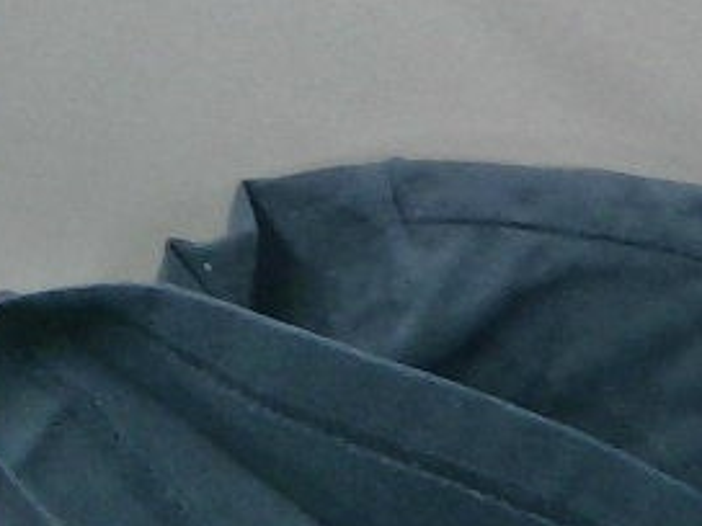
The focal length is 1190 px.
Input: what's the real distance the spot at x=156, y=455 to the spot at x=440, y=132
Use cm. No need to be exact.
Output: 10 centimeters
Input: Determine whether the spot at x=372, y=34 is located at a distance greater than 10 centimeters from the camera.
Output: yep
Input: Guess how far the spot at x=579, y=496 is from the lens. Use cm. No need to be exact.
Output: 26 centimeters
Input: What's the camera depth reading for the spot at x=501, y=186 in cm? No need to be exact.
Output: 26 centimeters
